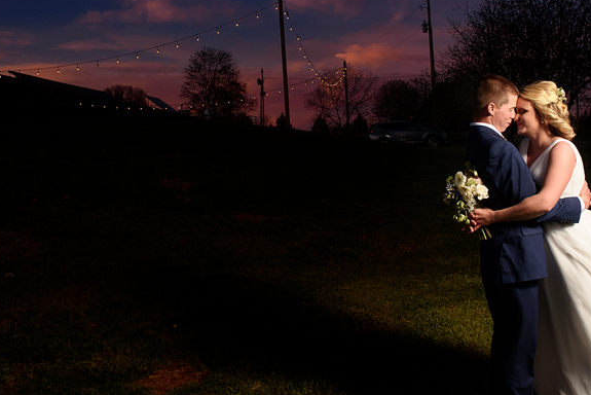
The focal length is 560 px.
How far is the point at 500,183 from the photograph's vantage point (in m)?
3.11

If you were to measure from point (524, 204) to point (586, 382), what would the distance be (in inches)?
50.9

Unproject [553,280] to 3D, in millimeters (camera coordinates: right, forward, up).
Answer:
(1581, 3351, -508)

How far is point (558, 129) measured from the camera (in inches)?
124

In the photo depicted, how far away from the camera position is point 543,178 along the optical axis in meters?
3.15

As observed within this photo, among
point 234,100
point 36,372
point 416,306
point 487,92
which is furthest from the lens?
point 234,100

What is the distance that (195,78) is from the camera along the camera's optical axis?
2679 inches

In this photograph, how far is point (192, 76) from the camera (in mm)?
68138

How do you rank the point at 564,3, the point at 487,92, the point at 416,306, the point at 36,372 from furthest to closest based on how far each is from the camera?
the point at 564,3, the point at 416,306, the point at 36,372, the point at 487,92

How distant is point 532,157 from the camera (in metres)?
3.37

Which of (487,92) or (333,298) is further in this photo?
(333,298)

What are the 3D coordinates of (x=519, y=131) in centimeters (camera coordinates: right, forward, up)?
(133, 318, 39)

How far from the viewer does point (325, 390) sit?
15.0 ft

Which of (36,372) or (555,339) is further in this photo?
(36,372)

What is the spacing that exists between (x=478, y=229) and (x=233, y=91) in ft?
217

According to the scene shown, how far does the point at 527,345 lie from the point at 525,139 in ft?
4.05

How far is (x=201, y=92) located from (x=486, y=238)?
219 feet

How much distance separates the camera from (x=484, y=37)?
2630 centimetres

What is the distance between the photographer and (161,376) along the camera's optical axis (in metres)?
5.09

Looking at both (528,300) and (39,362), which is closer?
(528,300)

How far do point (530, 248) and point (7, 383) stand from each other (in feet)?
14.3

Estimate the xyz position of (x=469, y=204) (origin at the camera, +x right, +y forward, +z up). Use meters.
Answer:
(1.00, 3.16, -0.04)

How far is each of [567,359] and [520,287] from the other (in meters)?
0.67
